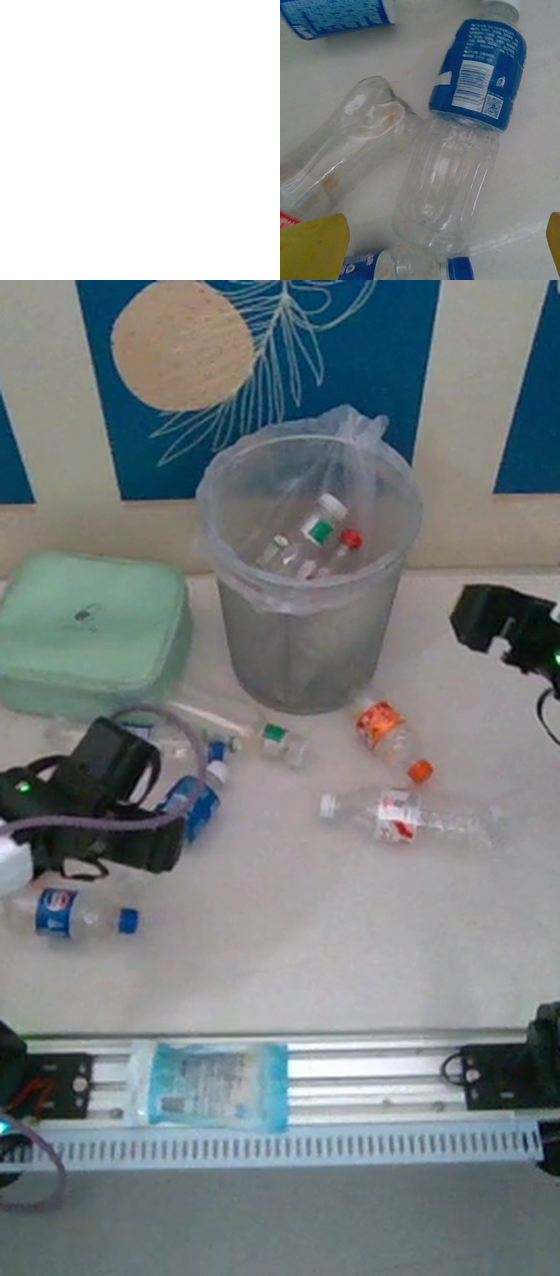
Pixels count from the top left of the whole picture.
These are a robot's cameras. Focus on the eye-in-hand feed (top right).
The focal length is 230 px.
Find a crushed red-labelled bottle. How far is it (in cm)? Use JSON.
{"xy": [345, 152], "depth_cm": 16.5}
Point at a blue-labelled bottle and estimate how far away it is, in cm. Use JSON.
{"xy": [461, 146], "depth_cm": 16.1}
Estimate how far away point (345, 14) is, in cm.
17.3
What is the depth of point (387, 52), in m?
0.22
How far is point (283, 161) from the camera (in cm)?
16.9
